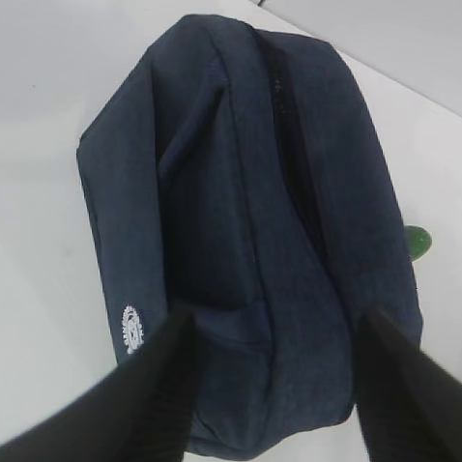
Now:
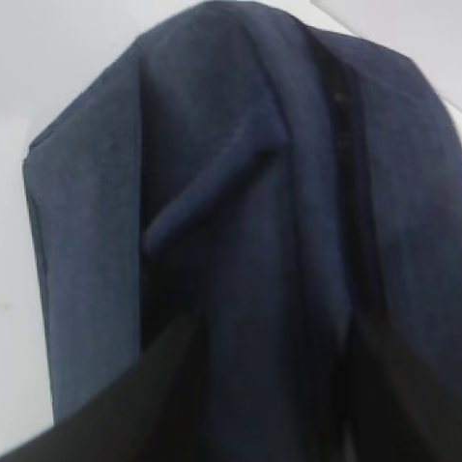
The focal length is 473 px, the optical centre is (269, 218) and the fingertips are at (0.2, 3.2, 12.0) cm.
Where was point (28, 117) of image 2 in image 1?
[76, 120]
